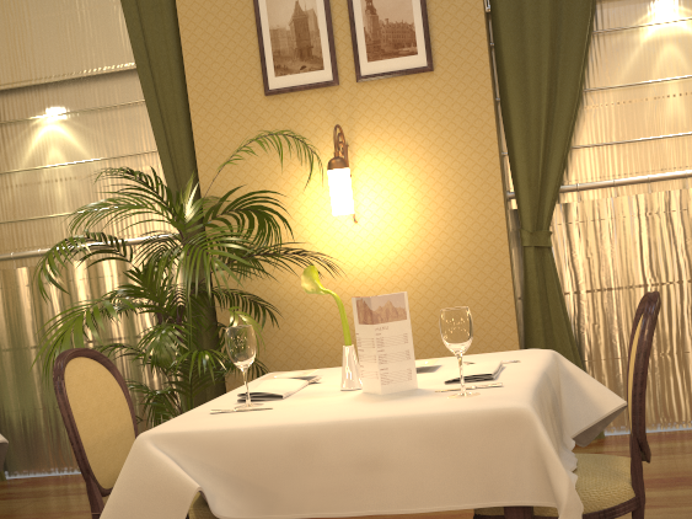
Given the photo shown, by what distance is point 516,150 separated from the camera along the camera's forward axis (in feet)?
18.6

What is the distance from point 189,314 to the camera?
5.46 metres

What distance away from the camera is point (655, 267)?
5682 mm

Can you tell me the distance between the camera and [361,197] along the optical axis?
19.2ft

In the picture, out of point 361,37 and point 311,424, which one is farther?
point 361,37

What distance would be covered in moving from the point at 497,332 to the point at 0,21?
3.37 meters

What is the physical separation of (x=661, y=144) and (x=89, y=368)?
136 inches

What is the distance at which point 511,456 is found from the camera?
8.47ft

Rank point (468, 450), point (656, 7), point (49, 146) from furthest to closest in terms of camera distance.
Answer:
point (49, 146)
point (656, 7)
point (468, 450)

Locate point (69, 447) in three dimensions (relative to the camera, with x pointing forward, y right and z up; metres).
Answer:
(6.53, -1.66, -1.13)

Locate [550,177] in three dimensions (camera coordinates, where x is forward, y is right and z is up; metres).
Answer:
(5.65, 1.06, 0.42)

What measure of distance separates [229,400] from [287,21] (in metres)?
3.13

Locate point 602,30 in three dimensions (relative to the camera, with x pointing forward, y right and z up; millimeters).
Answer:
(5702, 1331, 1183)

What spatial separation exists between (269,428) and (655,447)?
124 inches

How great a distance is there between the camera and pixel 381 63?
19.0ft

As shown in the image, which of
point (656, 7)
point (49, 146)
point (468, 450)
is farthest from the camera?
point (49, 146)

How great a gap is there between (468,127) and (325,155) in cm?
78

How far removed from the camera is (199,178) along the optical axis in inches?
239

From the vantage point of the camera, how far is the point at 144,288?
17.4 ft

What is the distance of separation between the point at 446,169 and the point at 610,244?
951 millimetres

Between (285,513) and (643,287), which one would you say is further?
(643,287)

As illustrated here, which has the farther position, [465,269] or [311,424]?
[465,269]

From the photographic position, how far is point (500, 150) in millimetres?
5809
